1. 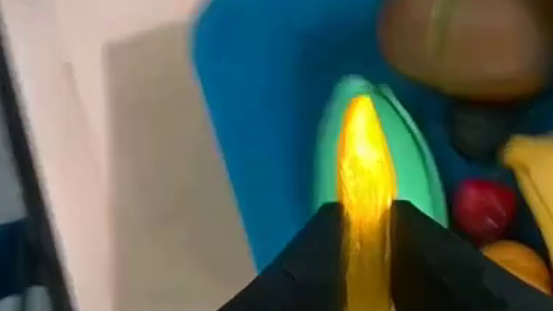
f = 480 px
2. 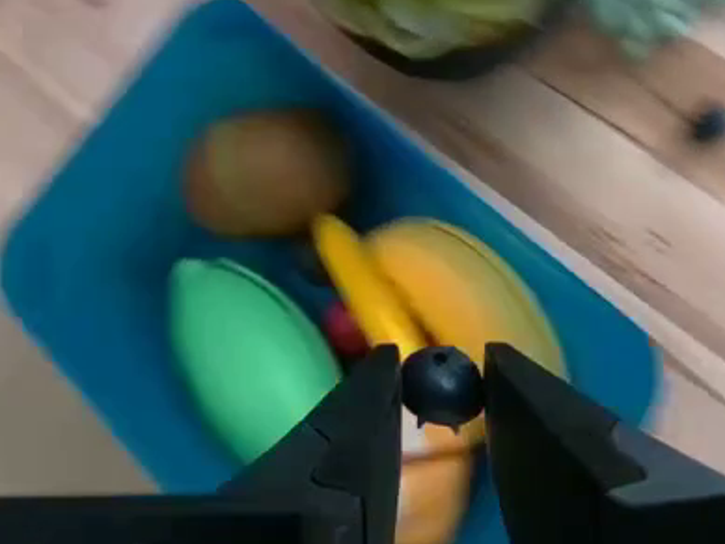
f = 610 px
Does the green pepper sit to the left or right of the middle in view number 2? Left
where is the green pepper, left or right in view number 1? Right
